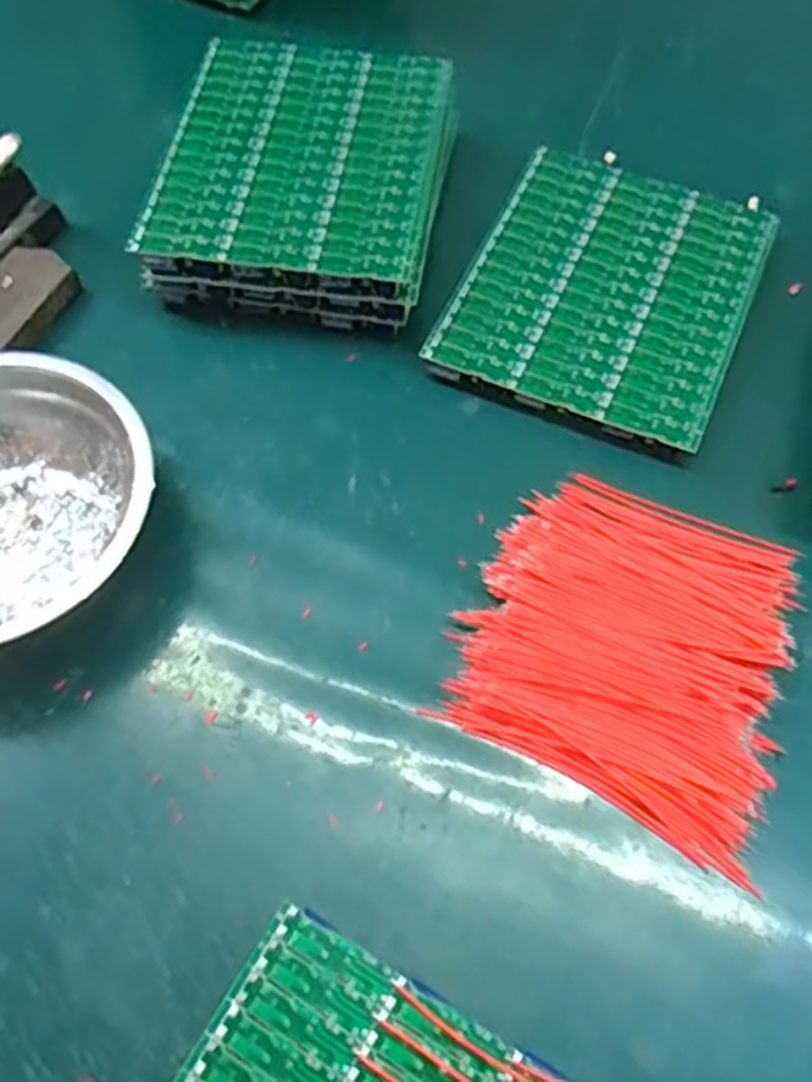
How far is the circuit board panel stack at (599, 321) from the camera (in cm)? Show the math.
Edge pixels: (478, 250), (739, 339)
Physical size ≈ 13.1 cm
Size in pixels = sqrt((739 - 478)^2 + (339 - 250)^2) = 276 px
Focal length ≈ 870 px
Depth = focal length * physical size / size in pixels = 870 * 13.1 / 276 = 41.3 cm
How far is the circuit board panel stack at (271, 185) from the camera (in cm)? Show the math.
Edge pixels: (150, 189), (442, 189)
Physical size ≈ 14.3 cm
Size in pixels = 442 - 150 = 292 px
Depth = focal length * physical size / size in pixels = 870 * 14.3 / 292 = 42.6 cm
